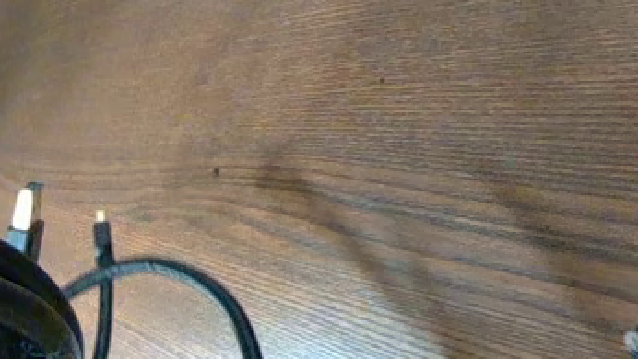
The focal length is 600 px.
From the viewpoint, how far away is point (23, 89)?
0.620 meters

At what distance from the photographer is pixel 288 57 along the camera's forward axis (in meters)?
0.298

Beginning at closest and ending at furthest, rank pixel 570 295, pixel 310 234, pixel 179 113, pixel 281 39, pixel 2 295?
pixel 2 295
pixel 570 295
pixel 310 234
pixel 281 39
pixel 179 113

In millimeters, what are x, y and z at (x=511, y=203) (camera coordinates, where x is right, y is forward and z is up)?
(63, 197, -8)

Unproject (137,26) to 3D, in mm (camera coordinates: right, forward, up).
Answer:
(-135, 440, 114)

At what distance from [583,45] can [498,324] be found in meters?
0.093

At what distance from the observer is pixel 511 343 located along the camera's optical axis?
0.190 meters

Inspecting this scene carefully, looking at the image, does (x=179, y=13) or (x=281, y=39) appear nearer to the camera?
(x=281, y=39)

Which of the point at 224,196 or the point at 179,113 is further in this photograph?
the point at 179,113

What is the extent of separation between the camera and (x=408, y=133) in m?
0.233

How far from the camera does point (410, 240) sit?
225 millimetres

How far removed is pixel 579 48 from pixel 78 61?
44.1 centimetres

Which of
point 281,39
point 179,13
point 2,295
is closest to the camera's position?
point 2,295

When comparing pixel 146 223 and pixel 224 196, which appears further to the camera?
pixel 146 223

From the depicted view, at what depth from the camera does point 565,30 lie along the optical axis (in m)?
0.191

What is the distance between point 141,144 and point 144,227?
0.059 meters

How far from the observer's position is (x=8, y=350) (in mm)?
89

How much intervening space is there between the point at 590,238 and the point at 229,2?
249 mm

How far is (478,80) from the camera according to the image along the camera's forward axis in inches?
8.37

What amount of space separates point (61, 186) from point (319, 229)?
1.002ft

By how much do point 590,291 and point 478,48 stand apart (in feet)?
0.302

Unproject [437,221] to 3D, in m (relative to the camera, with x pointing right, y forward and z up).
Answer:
(0.043, 0.217, -0.015)

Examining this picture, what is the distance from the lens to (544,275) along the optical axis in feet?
0.607
